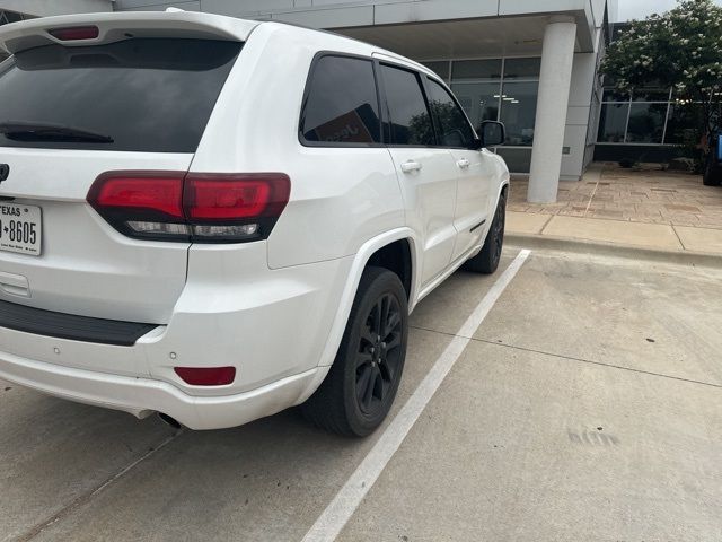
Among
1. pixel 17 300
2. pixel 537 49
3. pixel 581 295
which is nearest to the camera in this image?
pixel 17 300

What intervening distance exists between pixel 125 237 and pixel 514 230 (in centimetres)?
676

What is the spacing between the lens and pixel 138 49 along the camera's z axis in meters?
2.14

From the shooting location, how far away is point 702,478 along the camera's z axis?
2582mm

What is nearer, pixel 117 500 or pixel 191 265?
pixel 191 265

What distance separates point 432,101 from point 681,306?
3.17m

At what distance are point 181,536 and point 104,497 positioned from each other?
1.53 feet

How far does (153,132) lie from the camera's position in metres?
1.95

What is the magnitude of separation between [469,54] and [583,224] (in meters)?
8.00

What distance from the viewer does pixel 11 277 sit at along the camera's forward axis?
215 cm

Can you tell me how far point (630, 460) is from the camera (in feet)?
8.87

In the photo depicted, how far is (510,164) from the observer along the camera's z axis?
14969 mm

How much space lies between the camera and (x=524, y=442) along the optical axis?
2824mm

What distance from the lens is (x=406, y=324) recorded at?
309 centimetres

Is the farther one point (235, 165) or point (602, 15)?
point (602, 15)

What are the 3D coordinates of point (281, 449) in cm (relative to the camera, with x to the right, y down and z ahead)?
(-40, 90, 273)

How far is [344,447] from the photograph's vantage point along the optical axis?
2.76 m

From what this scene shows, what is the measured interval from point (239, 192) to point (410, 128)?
1689 mm

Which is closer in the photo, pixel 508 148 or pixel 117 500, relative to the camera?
pixel 117 500

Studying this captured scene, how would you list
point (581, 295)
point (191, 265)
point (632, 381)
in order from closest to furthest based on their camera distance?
1. point (191, 265)
2. point (632, 381)
3. point (581, 295)

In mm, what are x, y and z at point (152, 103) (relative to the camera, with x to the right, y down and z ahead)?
(-775, -623, 2012)

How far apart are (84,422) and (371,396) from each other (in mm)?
1576

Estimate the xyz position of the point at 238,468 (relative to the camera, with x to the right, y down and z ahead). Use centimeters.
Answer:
(-59, 95, 260)
